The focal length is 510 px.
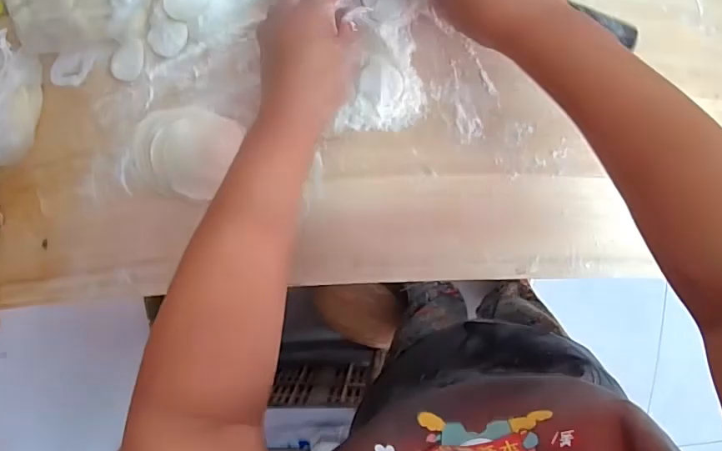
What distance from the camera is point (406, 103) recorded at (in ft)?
1.436

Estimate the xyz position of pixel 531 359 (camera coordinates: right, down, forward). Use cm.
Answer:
(16.6, 12.6, 46.6)

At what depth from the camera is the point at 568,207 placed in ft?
1.441

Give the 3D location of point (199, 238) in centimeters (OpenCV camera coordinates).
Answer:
(-10.5, 0.5, 32.5)

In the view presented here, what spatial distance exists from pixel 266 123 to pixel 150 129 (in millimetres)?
173

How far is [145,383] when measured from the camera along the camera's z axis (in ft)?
0.928

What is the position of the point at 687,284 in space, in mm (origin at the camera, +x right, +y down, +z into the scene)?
(189, 25, 254)

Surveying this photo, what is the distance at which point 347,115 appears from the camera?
443 mm

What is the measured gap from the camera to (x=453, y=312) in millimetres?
1069

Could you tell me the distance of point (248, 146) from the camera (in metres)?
0.351

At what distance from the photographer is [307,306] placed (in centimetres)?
112.5

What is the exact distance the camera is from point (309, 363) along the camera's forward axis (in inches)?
47.57

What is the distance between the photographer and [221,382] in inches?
10.82
